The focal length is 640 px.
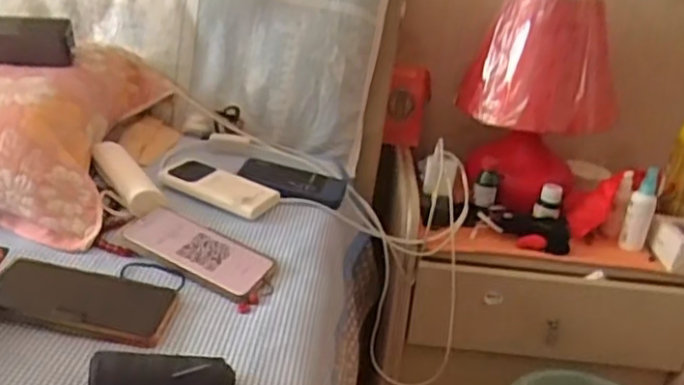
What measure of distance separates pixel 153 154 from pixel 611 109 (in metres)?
0.737

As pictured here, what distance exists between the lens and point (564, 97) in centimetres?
97.2

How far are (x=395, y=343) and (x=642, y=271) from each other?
38.7 centimetres

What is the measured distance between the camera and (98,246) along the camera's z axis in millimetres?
689

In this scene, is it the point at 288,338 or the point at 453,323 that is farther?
the point at 453,323

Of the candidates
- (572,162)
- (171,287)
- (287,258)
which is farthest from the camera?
(572,162)

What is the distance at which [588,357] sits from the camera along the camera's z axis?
1.011 meters

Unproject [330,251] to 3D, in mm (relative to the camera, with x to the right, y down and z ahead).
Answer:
(-14, 71, 784)

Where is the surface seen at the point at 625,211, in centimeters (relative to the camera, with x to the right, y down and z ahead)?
(45.3, 3.0, 102.5)

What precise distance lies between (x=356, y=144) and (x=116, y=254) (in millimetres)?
442

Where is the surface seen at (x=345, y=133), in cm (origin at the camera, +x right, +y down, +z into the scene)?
(0.5, -9.1, 100.4)

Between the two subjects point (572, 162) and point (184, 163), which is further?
point (572, 162)

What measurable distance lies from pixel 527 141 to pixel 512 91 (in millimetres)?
144

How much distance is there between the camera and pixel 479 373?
1022mm

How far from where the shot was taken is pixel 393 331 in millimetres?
986

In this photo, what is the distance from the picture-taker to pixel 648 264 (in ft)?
3.177

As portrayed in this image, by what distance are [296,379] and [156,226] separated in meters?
0.243

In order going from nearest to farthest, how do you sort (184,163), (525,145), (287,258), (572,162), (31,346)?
(31,346)
(287,258)
(184,163)
(525,145)
(572,162)

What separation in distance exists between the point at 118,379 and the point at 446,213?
68.2 cm

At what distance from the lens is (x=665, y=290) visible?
0.963m

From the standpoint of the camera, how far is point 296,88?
3.206 ft

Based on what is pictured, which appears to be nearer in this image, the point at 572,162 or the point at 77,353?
the point at 77,353

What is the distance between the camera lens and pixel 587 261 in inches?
38.08
